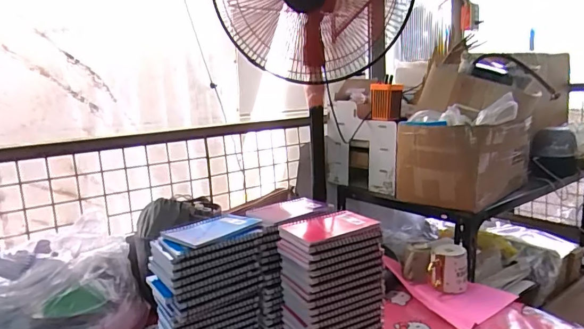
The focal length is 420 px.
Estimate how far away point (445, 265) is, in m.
0.968
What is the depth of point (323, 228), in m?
0.626
